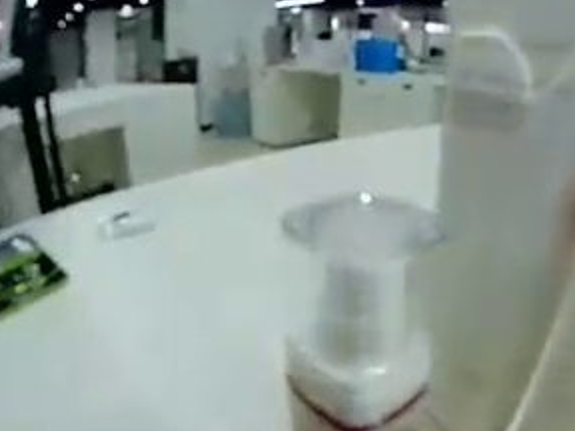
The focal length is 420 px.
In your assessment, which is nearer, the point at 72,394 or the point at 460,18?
the point at 460,18

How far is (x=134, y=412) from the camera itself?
7.09 inches

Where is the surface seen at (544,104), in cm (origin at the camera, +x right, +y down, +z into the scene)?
(5.8, -2.7, 8.1)

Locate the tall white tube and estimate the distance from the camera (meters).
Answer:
(522,164), 0.088 meters

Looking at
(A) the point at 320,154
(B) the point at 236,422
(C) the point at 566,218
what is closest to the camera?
(C) the point at 566,218

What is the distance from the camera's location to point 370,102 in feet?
8.803

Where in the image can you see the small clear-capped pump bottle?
(354,382)

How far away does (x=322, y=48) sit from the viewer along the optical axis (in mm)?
3171

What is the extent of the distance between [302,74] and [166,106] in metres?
1.937

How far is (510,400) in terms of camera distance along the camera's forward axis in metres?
0.104

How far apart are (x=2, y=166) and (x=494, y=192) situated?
5.796 feet

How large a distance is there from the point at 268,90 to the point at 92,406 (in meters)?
3.502

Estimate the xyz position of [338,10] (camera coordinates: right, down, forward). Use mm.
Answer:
(597, -2824, 5230)

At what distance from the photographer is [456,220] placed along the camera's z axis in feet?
0.354

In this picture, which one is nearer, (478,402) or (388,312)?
(388,312)

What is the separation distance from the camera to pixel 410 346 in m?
0.086

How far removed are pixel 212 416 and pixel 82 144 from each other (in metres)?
1.914

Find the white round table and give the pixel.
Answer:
(14, 422)

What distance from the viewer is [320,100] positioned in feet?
12.182

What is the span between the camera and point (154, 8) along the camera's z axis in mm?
4881
